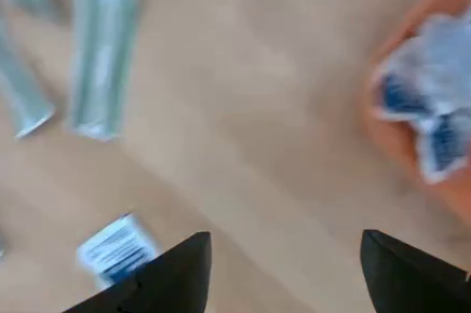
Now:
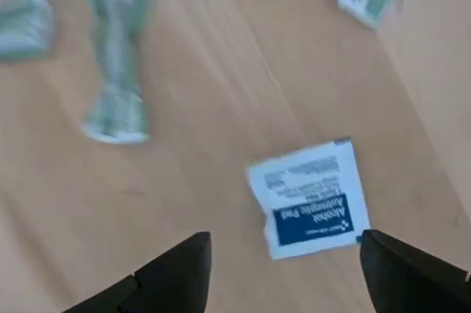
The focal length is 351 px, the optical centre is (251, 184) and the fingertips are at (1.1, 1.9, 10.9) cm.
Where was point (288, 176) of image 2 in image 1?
[102, 247]
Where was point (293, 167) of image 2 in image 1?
[103, 241]
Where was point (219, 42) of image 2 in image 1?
[25, 180]
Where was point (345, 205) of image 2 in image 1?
[144, 255]
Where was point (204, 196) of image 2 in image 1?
[55, 277]
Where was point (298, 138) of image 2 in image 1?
[99, 222]
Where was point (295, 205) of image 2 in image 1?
[113, 264]
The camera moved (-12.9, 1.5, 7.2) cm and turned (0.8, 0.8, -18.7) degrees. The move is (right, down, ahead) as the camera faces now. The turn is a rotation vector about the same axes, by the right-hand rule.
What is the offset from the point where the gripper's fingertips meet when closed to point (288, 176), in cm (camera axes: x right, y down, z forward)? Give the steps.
Same point in image 1: (102, 247)
Lens distortion: small
Corrected for the turn = (102, 247) rotated by (-0.8, -0.8, 18.7) degrees = (83, 200)
Parallax in x = 83 - 288 = -205 px
Pixels from centre = 83 - 251 = -168 px
Depth = (focal length * move right - pixels from centre * move ahead) / parallax = (351 * (-12.9) - (-168) * 7.2) / (-205) = (-4527.9 - (-1209.6)) / (-205) = -3318.3 / (-205) = 16.2 cm
Right of the camera = (x - centre x) * depth / focal length = (288 - 251) * 16.2 / 351 = 1.7 cm
Down from the camera = (y - centre y) * depth / focal length = (176 - 184) * 16.2 / 351 = -0.4 cm
Offset = (right, down, depth) - fingertips = (1.7, -0.4, 16.2) - (1.1, 1.9, 10.9) = (0.6, -2.3, 5.3) cm
Between the fingers? no
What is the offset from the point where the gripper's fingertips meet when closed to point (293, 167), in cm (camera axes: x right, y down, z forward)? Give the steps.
Same point in image 1: (103, 241)
Lens distortion: small
Corrected for the turn = (103, 241) rotated by (-0.8, -0.8, 18.7) degrees = (86, 195)
Parallax in x = 86 - 293 = -207 px
Pixels from centre = 86 - 251 = -165 px
Depth = (focal length * move right - pixels from centre * move ahead) / parallax = (351 * (-12.9) - (-165) * 7.2) / (-207) = (-4527.9 - (-1188)) / (-207) = -3339.9 / (-207) = 16.1 cm
Right of the camera = (x - centre x) * depth / focal length = (293 - 251) * 16.1 / 351 = 1.9 cm
Down from the camera = (y - centre y) * depth / focal length = (167 - 184) * 16.1 / 351 = -0.8 cm
Offset = (right, down, depth) - fingertips = (1.9, -0.8, 16.1) - (1.1, 1.9, 10.9) = (0.8, -2.7, 5.2) cm
Between the fingers? no
